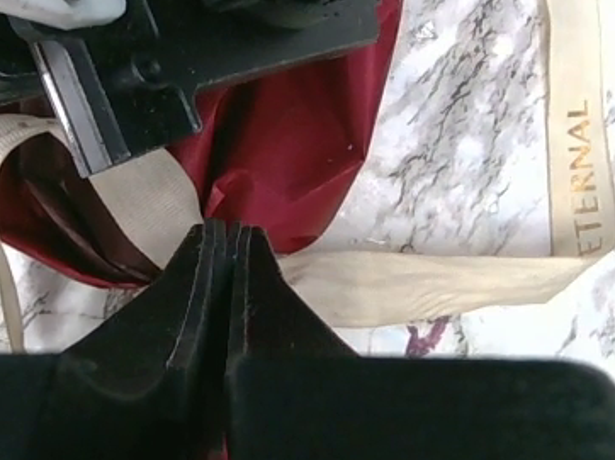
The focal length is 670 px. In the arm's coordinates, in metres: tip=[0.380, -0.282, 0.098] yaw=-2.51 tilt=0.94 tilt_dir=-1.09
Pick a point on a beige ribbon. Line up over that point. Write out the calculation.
Beige ribbon: at (359, 289)
Where the gripper would land: (193, 224)
Offset right in the picture ≈ 0.053 m
Offset up in the picture ≈ -0.021 m
Picture right, in the arm's axes = (cos(yaw), sin(yaw)) = (cos(-2.51), sin(-2.51)) = (-0.807, -0.590)
Picture up, in the arm's axes = (-sin(yaw), cos(yaw)) = (0.590, -0.807)
Move = offset right · picture right + offset up · picture up = 0.053 · (-0.807, -0.590) + (-0.021) · (0.590, -0.807) = (-0.055, -0.014) m
Goal = tip + move = (0.380, -0.282) + (-0.055, -0.014) = (0.325, -0.296) m
Distance to move = √((-0.055)² + (-0.014)²) = 0.057 m
Lined up before moving (within 0.02 m)? 0.057 ≥ 0.02, so no
